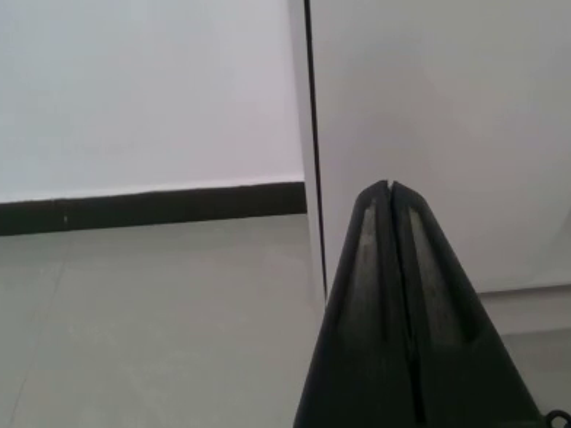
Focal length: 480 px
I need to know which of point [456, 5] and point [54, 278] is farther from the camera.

Point [54, 278].

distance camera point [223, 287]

About 61.0cm.

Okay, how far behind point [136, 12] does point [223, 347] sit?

About 8.7cm.

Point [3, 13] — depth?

About 48.3cm.

